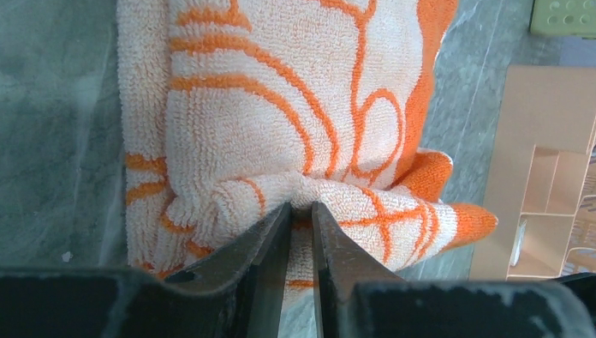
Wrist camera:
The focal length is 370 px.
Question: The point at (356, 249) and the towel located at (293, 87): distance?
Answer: Close to 0.063 metres.

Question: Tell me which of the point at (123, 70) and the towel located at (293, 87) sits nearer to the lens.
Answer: The point at (123, 70) is the nearer one.

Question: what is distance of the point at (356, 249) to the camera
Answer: I'd say 0.094 metres.

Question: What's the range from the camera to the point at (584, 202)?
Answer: Estimated at 0.594 metres.

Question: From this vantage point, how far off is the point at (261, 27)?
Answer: Approximately 0.115 metres.

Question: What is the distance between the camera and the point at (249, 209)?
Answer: It's 0.118 metres away.

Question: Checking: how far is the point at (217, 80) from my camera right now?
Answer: Depth: 0.105 metres.

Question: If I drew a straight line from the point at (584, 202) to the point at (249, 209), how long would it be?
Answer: roughly 0.688 metres

